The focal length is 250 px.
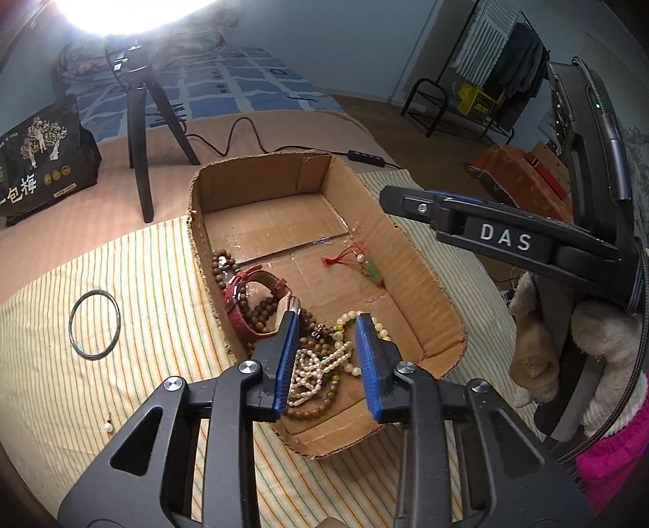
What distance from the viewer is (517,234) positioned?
7.2 centimetres

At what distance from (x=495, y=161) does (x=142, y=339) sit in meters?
1.701

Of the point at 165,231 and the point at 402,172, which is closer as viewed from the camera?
the point at 165,231

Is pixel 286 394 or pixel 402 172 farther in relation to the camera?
pixel 402 172

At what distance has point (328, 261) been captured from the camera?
0.257m

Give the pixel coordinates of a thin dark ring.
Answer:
[94, 324]

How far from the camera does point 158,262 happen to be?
210mm

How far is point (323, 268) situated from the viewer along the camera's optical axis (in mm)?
254

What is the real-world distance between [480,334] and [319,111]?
538mm

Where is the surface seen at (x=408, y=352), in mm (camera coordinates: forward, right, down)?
(221, 81, 93)

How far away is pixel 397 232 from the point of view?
0.772 feet

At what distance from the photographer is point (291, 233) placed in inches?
10.49

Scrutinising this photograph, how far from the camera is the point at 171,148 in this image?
0.315 metres

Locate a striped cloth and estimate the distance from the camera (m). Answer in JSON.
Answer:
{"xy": [134, 260], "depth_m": 0.202}

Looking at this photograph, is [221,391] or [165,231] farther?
[165,231]

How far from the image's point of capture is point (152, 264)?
0.207 meters

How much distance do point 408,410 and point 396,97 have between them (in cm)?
222.0

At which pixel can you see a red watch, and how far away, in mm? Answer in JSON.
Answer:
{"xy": [248, 301], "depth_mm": 213}

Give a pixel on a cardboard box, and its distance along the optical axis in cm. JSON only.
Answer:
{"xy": [410, 260], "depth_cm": 22.9}

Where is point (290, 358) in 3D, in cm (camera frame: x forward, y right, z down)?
(8.6, -1.3, 3.7)

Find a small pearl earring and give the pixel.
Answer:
(108, 427)

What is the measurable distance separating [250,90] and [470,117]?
1868 mm
